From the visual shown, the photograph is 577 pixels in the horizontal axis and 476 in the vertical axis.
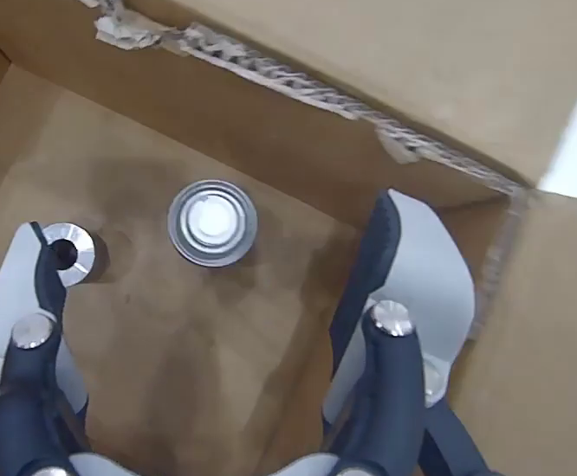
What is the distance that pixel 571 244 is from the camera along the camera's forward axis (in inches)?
6.80

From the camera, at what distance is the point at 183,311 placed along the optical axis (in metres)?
0.296

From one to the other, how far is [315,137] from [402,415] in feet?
0.463

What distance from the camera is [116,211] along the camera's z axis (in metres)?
0.287

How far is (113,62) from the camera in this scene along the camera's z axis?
199 millimetres

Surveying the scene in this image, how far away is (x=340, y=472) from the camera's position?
6.4 centimetres

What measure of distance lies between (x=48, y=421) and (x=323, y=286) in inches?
10.07

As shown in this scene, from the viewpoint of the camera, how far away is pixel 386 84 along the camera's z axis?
159 millimetres

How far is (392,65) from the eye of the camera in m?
0.158

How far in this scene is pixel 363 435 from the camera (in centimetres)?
7.3

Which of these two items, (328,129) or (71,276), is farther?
(71,276)

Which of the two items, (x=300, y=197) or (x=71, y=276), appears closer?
(x=71, y=276)

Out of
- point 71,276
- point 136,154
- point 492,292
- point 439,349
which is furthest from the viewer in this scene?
point 136,154

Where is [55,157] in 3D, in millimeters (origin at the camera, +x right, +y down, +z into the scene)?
(-169, -55, 279)

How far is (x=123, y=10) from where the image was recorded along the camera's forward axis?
0.498ft

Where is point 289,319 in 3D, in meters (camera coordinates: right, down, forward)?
(-0.001, 0.060, 0.311)

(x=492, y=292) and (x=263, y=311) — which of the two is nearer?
(x=492, y=292)

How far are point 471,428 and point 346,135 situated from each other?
0.384 ft

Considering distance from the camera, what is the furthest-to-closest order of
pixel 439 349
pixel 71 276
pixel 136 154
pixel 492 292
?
pixel 136 154 → pixel 71 276 → pixel 492 292 → pixel 439 349

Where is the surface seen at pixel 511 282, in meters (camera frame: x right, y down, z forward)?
(0.082, 0.017, 0.171)

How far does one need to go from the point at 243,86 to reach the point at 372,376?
129 millimetres

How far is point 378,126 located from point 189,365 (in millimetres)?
215

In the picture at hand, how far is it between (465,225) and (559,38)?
83mm
